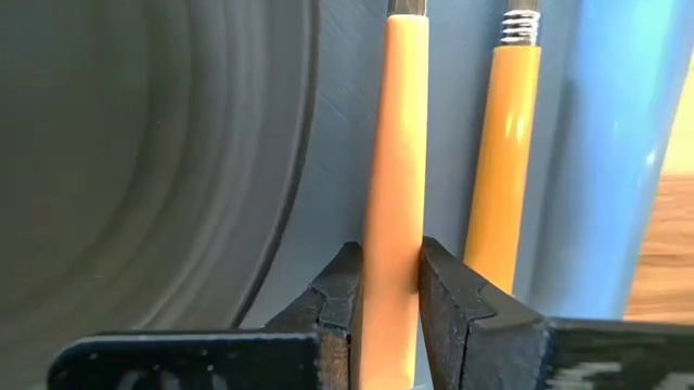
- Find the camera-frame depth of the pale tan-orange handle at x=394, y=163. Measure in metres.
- 0.094 m
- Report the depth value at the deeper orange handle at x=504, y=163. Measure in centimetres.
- 10.8 cm
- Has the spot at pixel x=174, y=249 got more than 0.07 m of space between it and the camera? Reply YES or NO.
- YES
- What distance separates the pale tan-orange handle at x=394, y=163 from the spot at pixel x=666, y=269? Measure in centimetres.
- 12.8 cm
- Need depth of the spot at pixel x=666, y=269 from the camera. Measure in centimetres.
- 13.9 cm
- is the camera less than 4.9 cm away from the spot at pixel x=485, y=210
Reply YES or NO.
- NO
